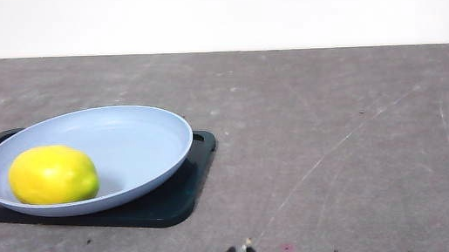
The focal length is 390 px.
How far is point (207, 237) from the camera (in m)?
0.319
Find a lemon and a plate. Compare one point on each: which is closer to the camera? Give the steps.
Lemon: at (53, 173), depth ≈ 30.9 cm
Plate: at (142, 143), depth ≈ 43.1 cm
Compare the depths: 30.9 < 43.1
Answer: lemon
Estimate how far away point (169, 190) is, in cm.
36.4
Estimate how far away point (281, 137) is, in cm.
45.5
